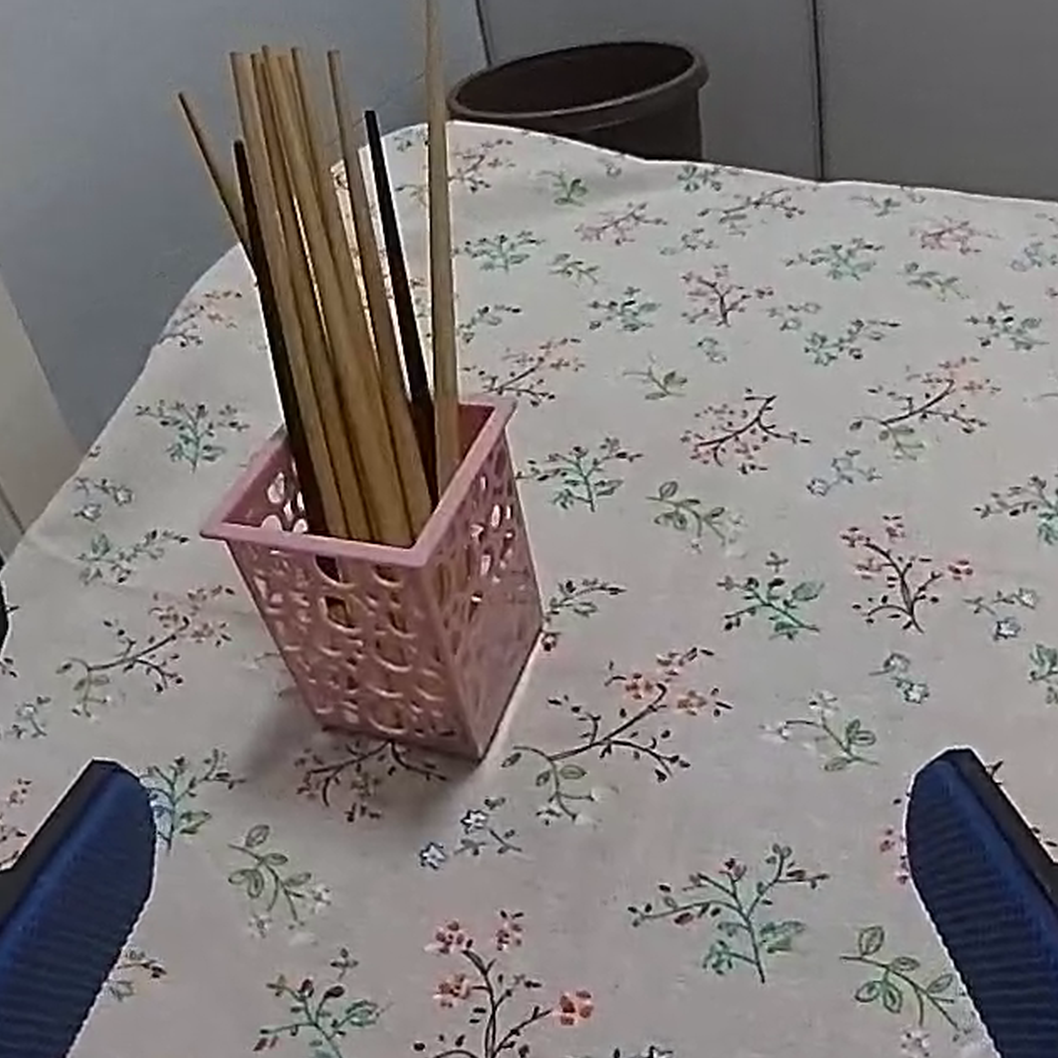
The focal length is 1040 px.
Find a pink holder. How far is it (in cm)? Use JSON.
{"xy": [397, 640], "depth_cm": 31.4}
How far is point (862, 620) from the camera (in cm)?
36.5
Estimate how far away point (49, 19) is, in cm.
59.1
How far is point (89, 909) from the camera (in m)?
0.091
